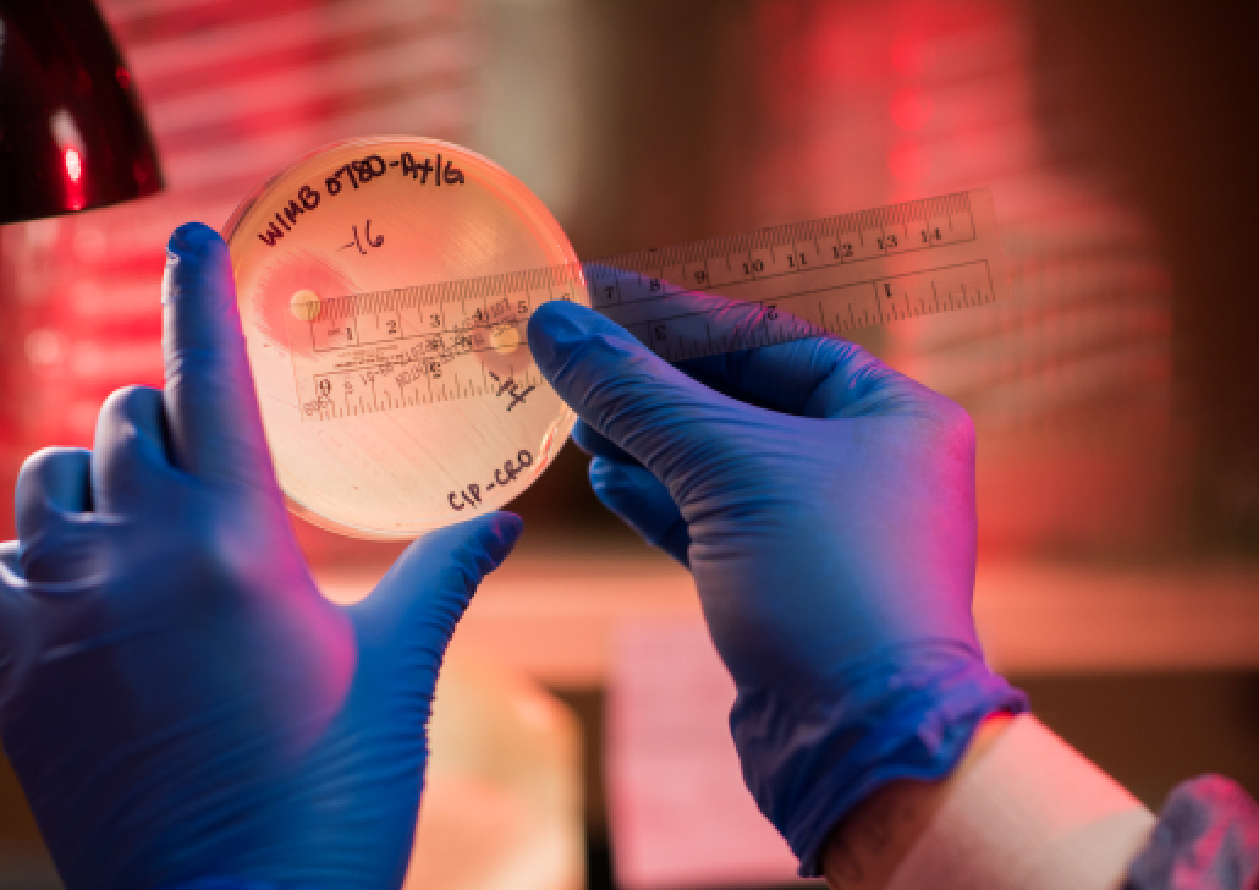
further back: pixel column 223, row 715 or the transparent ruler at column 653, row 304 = The transparent ruler at column 653, row 304.
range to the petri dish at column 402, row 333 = 26.0 centimetres.
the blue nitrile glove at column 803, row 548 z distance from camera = 23.2 centimetres.
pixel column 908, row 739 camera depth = 21.4 centimetres.
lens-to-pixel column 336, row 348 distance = 25.9 centimetres.
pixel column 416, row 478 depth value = 26.8 centimetres.
